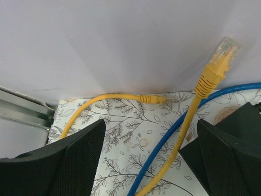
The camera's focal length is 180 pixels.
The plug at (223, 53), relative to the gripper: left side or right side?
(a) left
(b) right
b
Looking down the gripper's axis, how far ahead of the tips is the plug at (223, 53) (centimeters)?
1.4 cm
